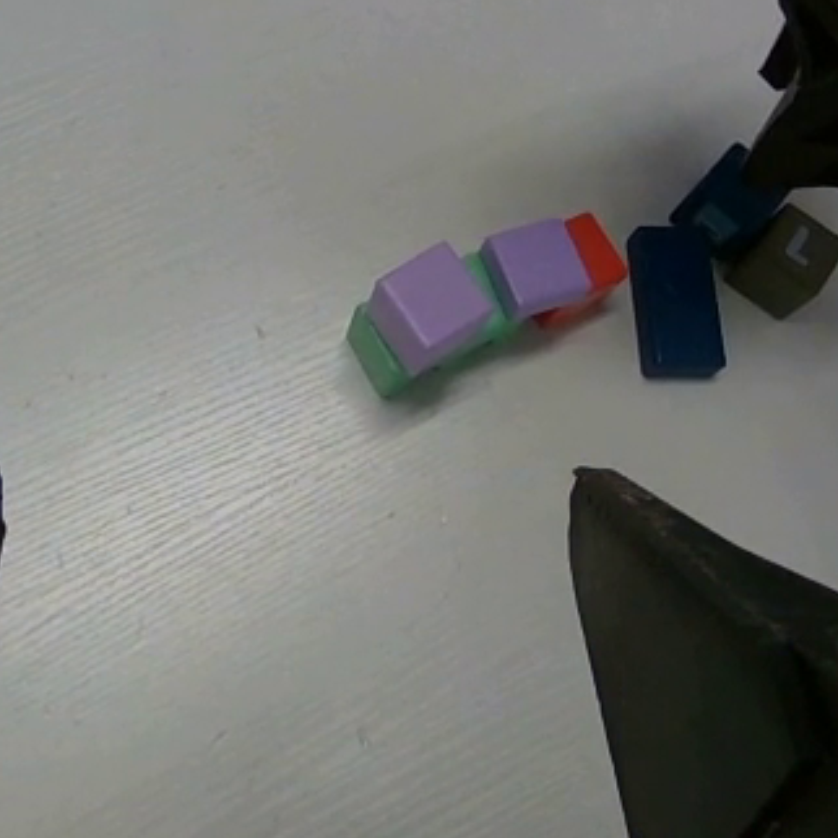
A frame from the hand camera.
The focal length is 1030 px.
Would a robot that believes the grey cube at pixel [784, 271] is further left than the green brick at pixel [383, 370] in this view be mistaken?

yes

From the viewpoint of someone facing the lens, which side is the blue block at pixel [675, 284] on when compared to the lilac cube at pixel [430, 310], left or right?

left

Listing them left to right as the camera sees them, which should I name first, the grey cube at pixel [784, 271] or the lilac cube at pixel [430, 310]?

the lilac cube

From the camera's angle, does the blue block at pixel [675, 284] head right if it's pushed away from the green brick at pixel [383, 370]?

yes

